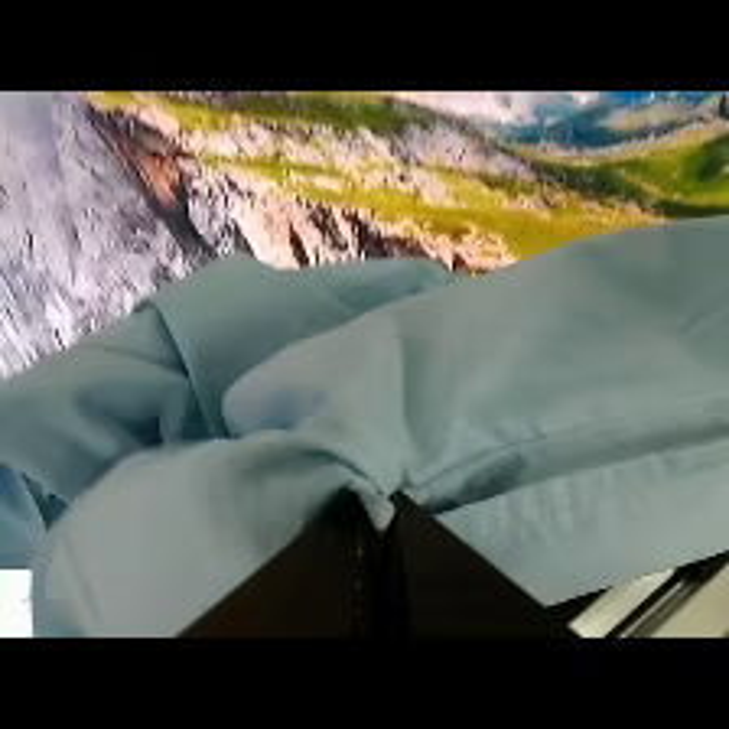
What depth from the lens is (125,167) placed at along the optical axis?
553 millimetres

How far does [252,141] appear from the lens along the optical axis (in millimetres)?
591

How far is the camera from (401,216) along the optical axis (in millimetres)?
619

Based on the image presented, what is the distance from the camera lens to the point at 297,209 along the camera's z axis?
23.40 inches

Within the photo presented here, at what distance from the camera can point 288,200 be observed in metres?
0.594

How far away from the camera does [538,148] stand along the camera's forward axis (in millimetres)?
663

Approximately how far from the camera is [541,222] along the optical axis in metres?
0.646

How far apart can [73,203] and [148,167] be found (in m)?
0.059

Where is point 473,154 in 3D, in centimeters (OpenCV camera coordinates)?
(10.8, -18.3, 65.1)

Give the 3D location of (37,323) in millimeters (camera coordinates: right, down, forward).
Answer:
(-203, -33, 515)

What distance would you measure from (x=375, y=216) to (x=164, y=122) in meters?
0.173

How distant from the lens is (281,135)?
1.969 feet

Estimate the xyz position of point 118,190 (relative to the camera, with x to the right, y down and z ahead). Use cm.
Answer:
(-15.9, -13.0, 54.9)

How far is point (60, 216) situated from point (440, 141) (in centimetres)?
30.7

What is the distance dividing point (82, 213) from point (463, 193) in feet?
0.977

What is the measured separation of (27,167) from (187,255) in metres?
0.120

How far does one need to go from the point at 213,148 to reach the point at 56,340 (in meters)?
0.184

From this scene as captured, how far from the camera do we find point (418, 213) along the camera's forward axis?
623 millimetres
